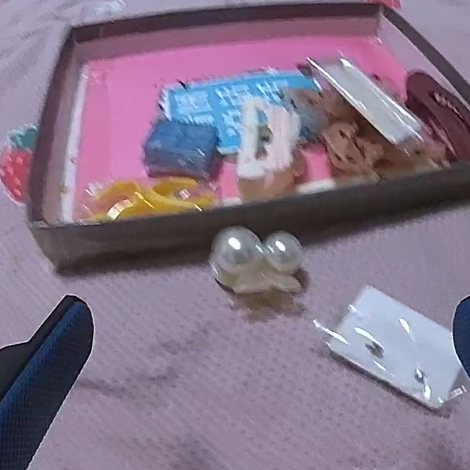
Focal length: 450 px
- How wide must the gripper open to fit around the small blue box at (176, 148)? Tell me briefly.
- It measures about 4.5 centimeters.
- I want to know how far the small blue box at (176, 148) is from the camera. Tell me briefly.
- Depth: 26.2 centimeters.
